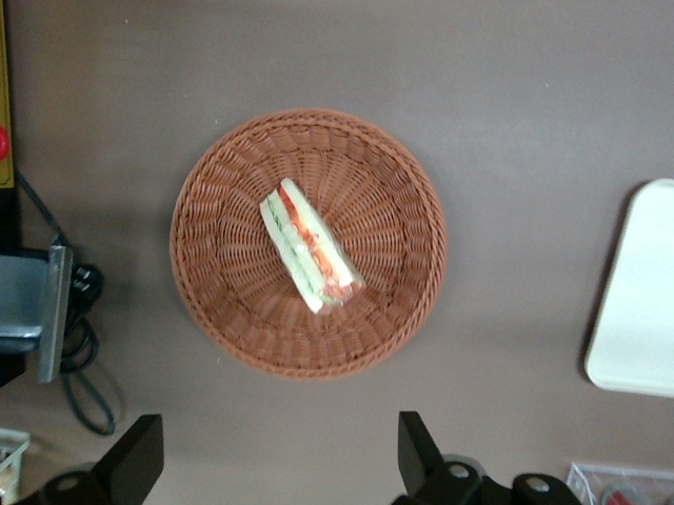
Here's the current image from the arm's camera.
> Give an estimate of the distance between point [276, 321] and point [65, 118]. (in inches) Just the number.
13.0
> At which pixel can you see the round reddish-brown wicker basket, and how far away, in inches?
[232, 180], 17.7 inches
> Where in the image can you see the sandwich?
[309, 247]
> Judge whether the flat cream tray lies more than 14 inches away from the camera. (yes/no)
Yes
